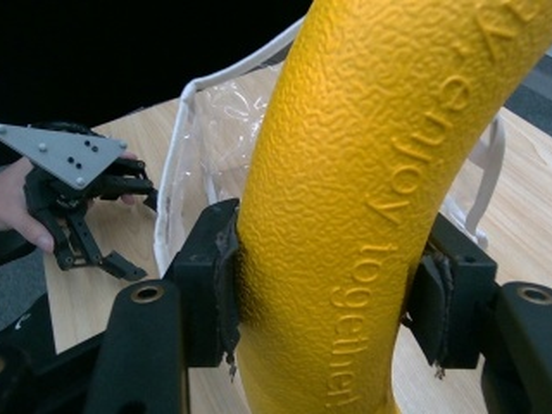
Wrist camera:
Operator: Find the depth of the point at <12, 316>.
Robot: About 42.7 inches from the camera.
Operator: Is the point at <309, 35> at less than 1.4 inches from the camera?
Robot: no
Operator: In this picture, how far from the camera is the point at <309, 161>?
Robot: It's roughly 2.6 inches from the lens.
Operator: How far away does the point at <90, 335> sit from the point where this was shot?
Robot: Approximately 13.7 inches.
